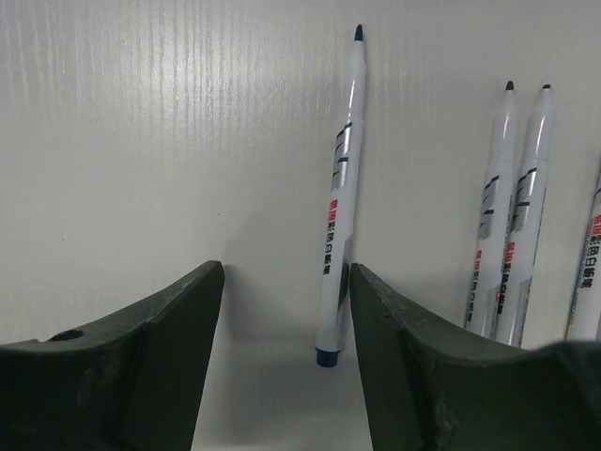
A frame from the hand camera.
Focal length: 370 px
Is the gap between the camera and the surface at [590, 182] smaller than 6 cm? no
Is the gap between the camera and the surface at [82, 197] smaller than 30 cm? yes
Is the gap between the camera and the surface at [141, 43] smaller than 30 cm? yes
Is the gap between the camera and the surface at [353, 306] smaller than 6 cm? no
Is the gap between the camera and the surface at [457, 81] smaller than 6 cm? no
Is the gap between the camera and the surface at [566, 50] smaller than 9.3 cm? no
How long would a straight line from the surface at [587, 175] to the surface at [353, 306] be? 10.7 cm
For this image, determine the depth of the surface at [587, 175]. 14.4 cm
